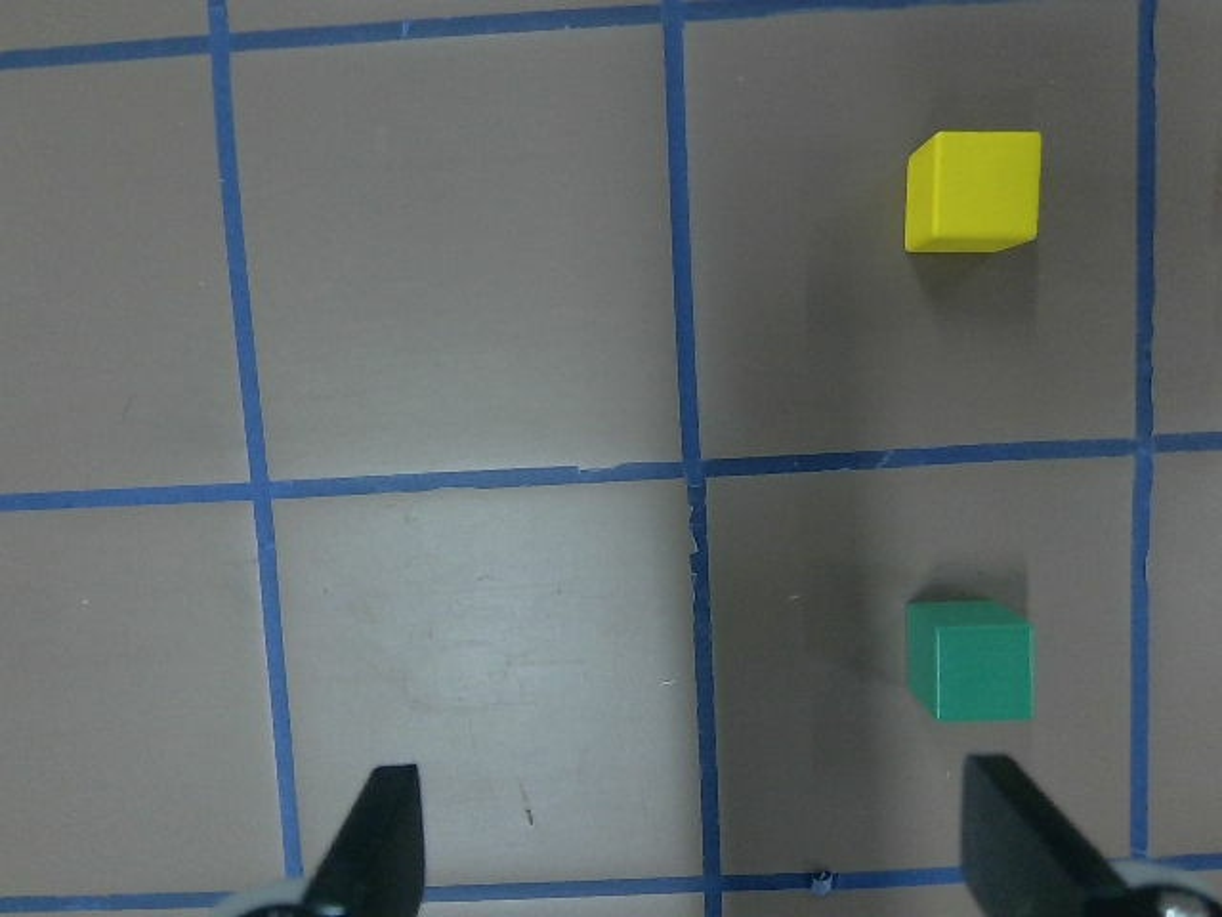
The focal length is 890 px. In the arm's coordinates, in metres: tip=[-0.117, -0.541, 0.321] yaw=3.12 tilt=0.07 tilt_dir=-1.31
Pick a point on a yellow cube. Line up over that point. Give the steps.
Yellow cube: at (974, 180)
Going straight down, the gripper lands at: (654, 536)
Offset right in the picture ≈ 0.152 m
Offset up in the picture ≈ 0.175 m
Picture right, in the arm's axes = (cos(yaw), sin(yaw)) = (cos(3.12), sin(3.12)) = (-1.000, 0.022)
Picture up, in the arm's axes = (-sin(yaw), cos(yaw)) = (-0.022, -1.000)
Move = offset right * picture right + offset up * picture up = 0.152 * (-1.000, 0.022) + 0.175 * (-0.022, -1.000) = (-0.156, -0.172) m
Target = tip + move = (-0.117, -0.541) + (-0.156, -0.172) = (-0.273, -0.713) m
Distance to move = sqrt((-0.156)^2 + (-0.172)^2) = 0.232 m
Already lined up (within 0.02 m)? 0.232 >= 0.02, so no
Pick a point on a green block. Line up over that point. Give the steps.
Green block: at (969, 648)
Going straight down, the gripper lands at: (654, 536)
Offset right in the picture ≈ 0.153 m
Offset up in the picture ≈ -0.051 m
Picture right, in the arm's axes = (cos(yaw), sin(yaw)) = (cos(3.12), sin(3.12)) = (-1.000, 0.022)
Picture up, in the arm's axes = (-sin(yaw), cos(yaw)) = (-0.022, -1.000)
Move = offset right * picture right + offset up * picture up = 0.153 * (-1.000, 0.022) + (-0.051) * (-0.022, -1.000) = (-0.152, 0.054) m
Target = tip + move = (-0.117, -0.541) + (-0.152, 0.054) = (-0.269, -0.487) m
Distance to move = sqrt((-0.152)^2 + 0.054^2) = 0.161 m
Already lined up (within 0.02 m)? 0.161 >= 0.02, so no
